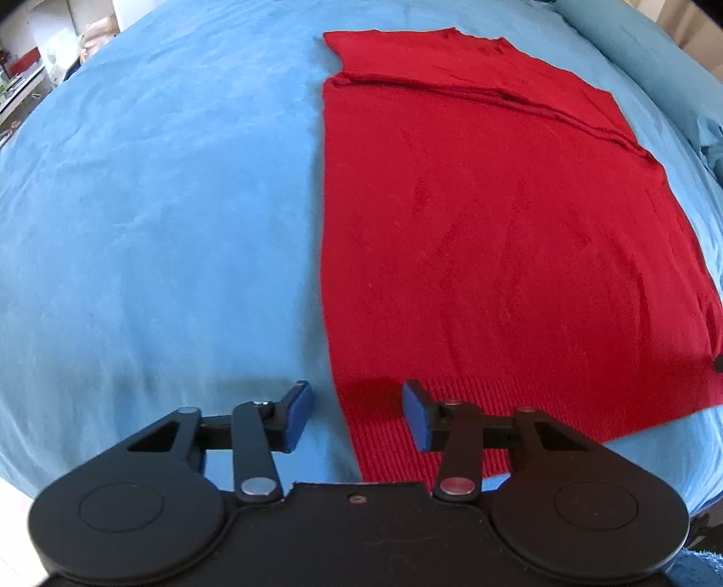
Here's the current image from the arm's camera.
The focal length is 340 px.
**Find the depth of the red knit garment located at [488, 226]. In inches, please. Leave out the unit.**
8.0

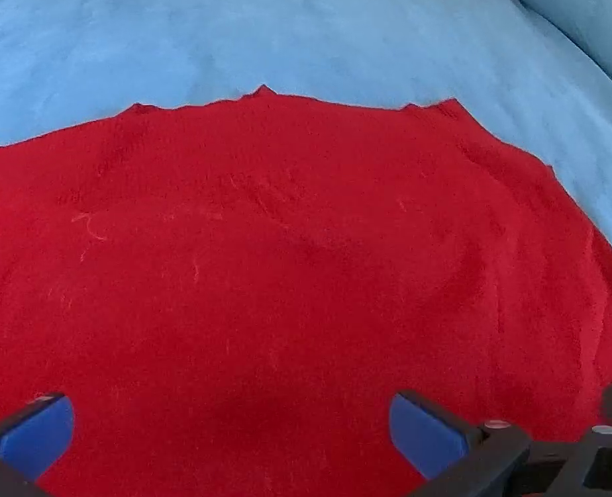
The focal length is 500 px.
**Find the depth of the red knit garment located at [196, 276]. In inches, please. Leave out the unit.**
8.6

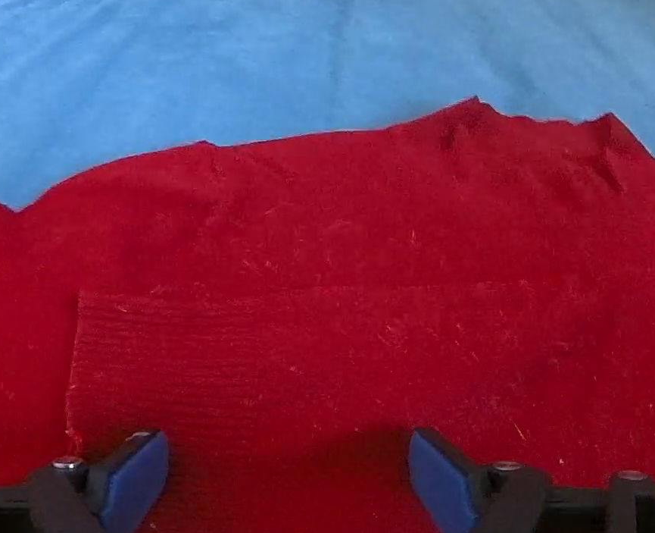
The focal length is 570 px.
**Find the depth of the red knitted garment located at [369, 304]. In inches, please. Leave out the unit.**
6.7

